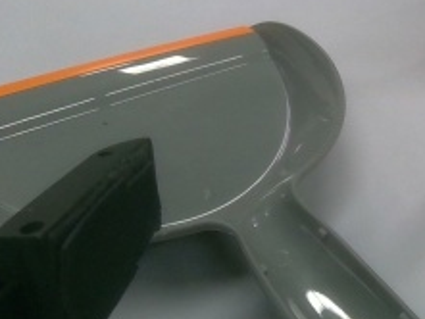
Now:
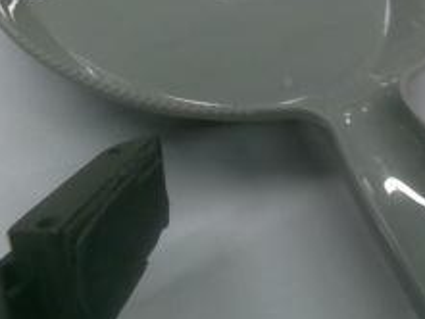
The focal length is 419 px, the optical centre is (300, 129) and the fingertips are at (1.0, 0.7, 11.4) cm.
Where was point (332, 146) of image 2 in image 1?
[240, 252]
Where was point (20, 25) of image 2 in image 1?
out of view
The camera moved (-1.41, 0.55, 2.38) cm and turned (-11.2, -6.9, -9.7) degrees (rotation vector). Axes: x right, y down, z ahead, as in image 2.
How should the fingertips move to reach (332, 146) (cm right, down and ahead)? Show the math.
Match in image 1: (240, 252)
Lens distortion: small
Without the rotation = (240, 252) rotated by (11.2, 6.9, 9.7) degrees = (280, 159)
Parallax in x = 280 - 332 = -52 px
Pixels from centre = 280 - 300 = -20 px
Depth = (focal length · move right - pixels from centre · move ahead) / parallax = (419 · (-1.41) - (-20) · 2.38) / (-52) = (-590.79 - (-47.6)) / (-52) = -543.19 / (-52) = 10.4 cm
Right of the camera = (x - centre x) · depth / focal length = (332 - 300) · 10.4 / 419 = 0.8 cm
Down from the camera = (y - centre y) · depth / focal length = (146 - 129) · 10.4 / 419 = 0.4 cm
From the fingertips = (right, down, depth) - fingertips = (0.8, 0.4, 10.4) - (1.0, 0.7, 11.4) = (-0.2, -0.3, -1.0) cm
Would the fingertips close on that exact spot? yes
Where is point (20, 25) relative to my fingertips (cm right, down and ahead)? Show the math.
Match in image 1: out of view, so can't triangulate
Depth ≈ 15.1 cm
Right of the camera = (x - centre x) · depth / focal length = (20 - 300) · 15.1 / 419 = -10.1 cm
Down from the camera = (y - centre y) · depth / focal length = (25 - 129) · 15.1 / 419 = -3.7 cm
From the fingertips = (right, down, depth) - fingertips = (-10.1, -3.7, 15.1) - (1.0, 0.7, 11.4) = (-11.1, -4.4, 3.7) cm
Would the fingertips close on that exact spot? no
